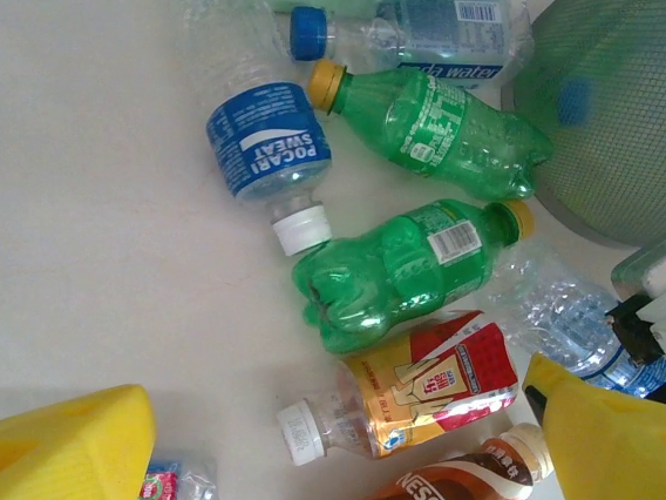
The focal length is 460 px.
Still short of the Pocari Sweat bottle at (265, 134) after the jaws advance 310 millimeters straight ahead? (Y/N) N
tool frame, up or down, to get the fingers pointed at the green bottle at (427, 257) down
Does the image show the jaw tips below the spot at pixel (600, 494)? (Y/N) N
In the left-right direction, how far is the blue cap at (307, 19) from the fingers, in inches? left 0.9 inches
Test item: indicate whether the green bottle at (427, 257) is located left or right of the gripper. right
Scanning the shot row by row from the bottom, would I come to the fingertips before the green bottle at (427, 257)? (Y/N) Y
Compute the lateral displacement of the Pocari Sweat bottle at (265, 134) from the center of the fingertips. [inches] left 1.7 inches
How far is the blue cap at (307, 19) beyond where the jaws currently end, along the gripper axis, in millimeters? approx. 239 millimeters
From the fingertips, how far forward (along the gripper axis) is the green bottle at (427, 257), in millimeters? approx. 153 millimeters
